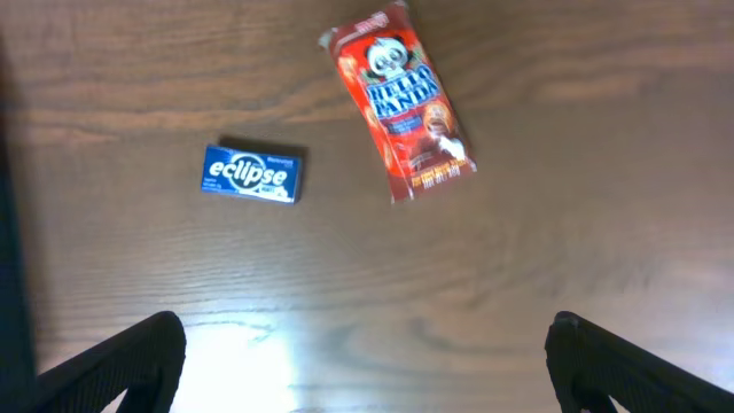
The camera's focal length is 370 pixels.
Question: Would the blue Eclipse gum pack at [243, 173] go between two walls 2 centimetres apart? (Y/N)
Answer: N.

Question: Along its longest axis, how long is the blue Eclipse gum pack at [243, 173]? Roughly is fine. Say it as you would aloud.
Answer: Eight centimetres.

